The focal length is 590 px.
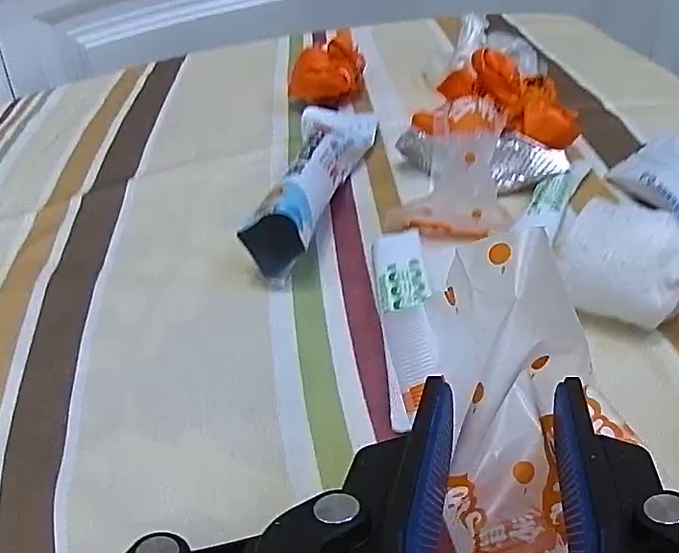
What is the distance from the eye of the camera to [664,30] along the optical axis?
63.8cm

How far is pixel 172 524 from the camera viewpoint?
0.169m

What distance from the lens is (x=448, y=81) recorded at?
301mm

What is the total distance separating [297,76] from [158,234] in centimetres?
13.5

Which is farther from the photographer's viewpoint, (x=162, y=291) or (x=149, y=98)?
(x=149, y=98)

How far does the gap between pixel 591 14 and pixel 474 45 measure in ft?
1.279

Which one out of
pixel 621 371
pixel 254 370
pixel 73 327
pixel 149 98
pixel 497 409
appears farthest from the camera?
pixel 149 98

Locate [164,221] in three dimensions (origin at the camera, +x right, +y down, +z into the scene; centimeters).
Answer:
(-9.0, -2.6, 29.3)

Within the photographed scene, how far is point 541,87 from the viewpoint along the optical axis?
27.5 centimetres

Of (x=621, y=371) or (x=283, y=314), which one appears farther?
(x=283, y=314)

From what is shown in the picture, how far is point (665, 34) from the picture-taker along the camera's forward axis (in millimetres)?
641

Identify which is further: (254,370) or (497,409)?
(254,370)

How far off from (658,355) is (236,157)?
24.5 cm

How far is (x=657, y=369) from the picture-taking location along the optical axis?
178mm

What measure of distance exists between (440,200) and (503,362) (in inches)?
4.69

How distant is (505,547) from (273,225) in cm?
14.6

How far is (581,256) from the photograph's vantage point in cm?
18.8

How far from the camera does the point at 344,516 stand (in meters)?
0.081

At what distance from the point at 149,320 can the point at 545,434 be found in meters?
0.176

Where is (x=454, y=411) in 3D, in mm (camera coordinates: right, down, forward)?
(24, 29, 122)

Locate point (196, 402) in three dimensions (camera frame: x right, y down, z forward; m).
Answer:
(-0.052, 0.044, 0.204)

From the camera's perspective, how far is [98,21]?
0.530m

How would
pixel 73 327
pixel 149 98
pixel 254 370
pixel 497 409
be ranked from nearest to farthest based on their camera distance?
pixel 497 409 < pixel 254 370 < pixel 73 327 < pixel 149 98
